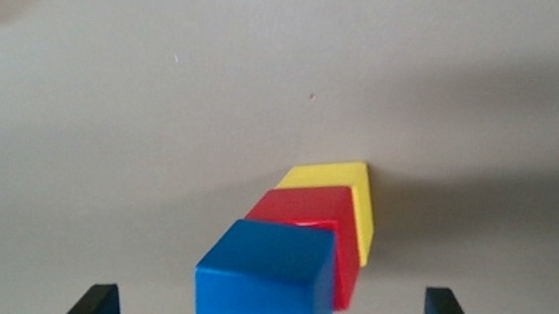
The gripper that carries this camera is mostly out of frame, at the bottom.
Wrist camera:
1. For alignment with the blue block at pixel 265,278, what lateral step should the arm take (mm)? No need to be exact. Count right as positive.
-6
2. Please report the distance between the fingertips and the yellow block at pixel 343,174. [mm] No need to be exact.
154
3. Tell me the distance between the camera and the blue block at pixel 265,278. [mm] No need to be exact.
187
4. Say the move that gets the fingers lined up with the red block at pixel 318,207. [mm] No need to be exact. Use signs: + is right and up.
(15, 2)
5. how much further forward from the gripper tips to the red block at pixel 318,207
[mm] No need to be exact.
94
